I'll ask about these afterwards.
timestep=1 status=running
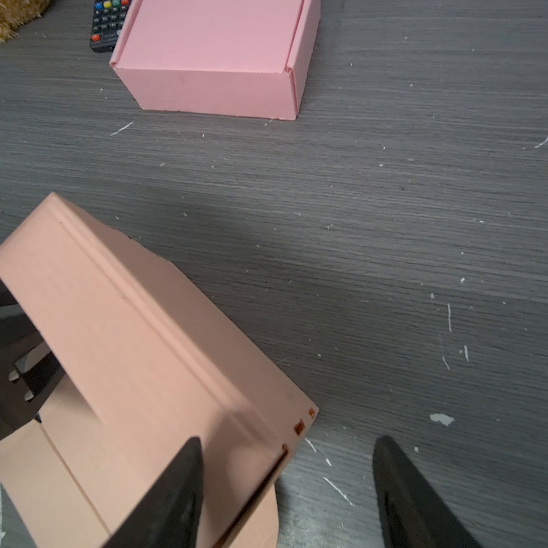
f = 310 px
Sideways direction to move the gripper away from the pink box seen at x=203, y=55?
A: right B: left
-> A
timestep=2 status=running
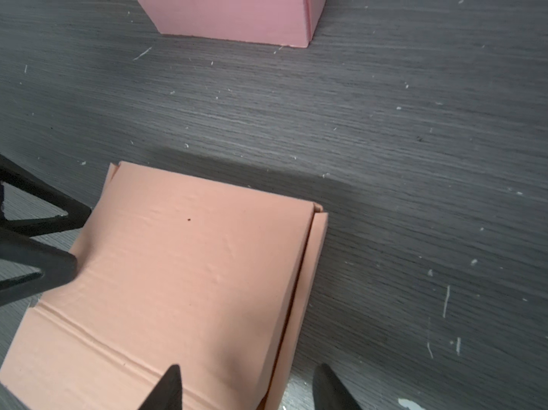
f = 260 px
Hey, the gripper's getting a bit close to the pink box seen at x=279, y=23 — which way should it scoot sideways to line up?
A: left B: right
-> B
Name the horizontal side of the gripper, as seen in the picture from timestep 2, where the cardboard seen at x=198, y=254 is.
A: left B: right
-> A
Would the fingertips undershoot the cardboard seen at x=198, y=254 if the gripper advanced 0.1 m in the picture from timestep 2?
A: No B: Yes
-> A
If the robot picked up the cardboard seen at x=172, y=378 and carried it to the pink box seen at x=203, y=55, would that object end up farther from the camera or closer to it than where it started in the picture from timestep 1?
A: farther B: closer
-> A
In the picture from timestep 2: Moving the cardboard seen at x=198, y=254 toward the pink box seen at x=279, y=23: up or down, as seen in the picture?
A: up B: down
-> A
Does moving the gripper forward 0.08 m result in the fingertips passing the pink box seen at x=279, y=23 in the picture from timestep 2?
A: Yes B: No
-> B
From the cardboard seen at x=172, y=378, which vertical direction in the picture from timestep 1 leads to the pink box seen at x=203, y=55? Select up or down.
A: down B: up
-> B
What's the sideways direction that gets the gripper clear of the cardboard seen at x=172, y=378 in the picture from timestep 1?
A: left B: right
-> B
